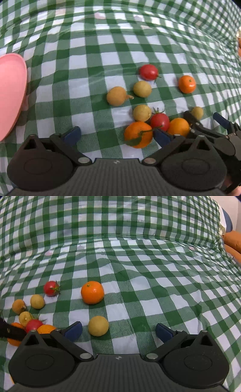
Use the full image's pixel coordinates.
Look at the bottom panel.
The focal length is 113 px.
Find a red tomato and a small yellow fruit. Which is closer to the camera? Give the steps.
Red tomato: pixel (50, 288), depth ≈ 18.3 cm
Small yellow fruit: pixel (98, 326), depth ≈ 13.5 cm
Comparison: 13.5 < 18.3
Closer: small yellow fruit
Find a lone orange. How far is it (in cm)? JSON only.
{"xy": [92, 292], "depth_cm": 17.0}
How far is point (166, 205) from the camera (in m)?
0.362
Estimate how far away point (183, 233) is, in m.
0.449
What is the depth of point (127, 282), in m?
0.222
